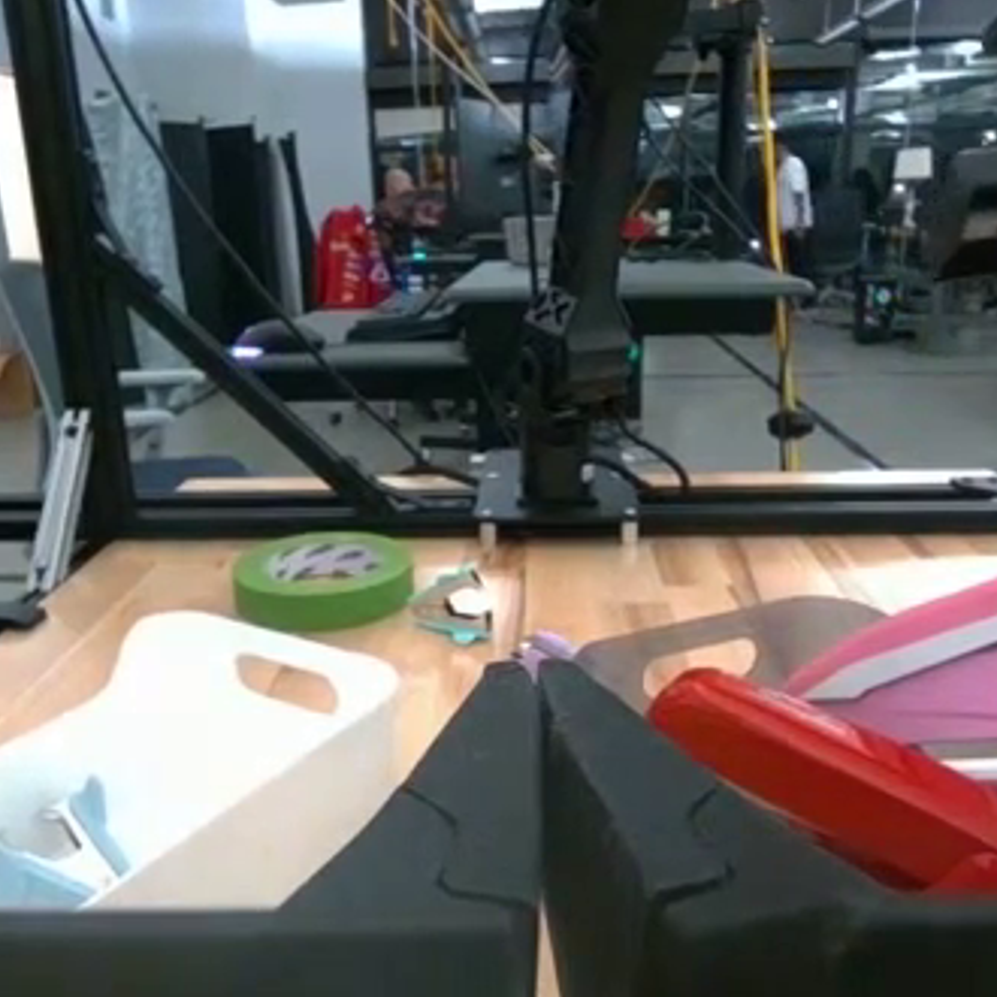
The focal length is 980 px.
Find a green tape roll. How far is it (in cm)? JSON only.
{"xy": [324, 578], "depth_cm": 63.3}
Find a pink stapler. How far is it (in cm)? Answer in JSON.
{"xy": [929, 678], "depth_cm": 33.9}
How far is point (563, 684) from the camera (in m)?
0.099
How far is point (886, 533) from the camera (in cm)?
74.2
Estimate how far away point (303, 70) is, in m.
5.081
